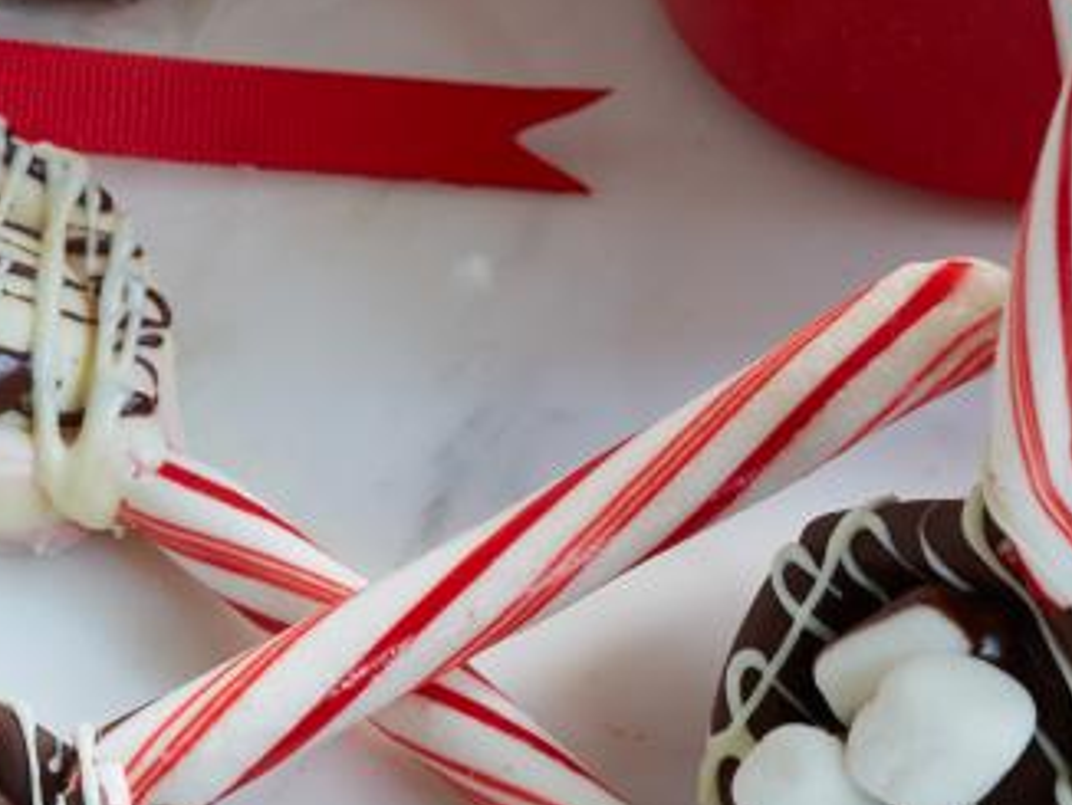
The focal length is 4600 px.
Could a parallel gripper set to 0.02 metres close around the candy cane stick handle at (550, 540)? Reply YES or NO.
YES
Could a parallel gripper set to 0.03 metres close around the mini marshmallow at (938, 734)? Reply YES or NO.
YES
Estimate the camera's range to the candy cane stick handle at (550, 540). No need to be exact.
0.39 metres
